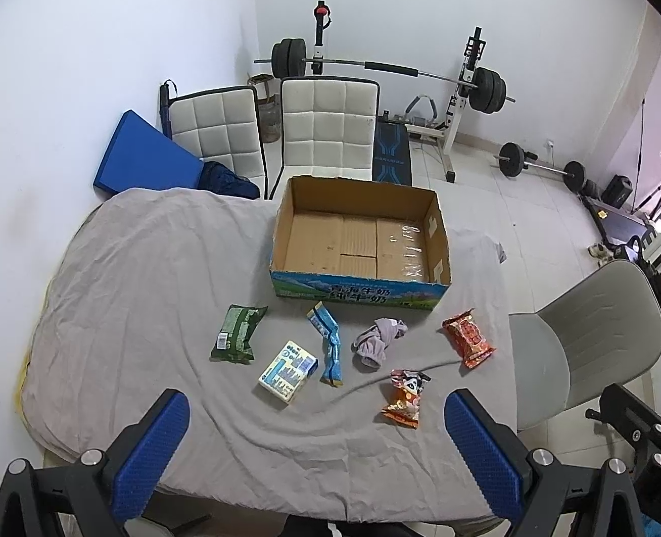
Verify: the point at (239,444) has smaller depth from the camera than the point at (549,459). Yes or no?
No.
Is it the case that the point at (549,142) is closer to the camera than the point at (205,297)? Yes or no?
No.
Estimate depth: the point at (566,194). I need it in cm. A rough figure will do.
Roughly 208 cm.
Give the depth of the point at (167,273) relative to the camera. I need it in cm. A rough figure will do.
Roughly 61 cm.
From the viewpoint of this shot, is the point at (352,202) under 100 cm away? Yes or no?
Yes.
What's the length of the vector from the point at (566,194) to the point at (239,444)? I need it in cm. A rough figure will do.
Roughly 294 cm.
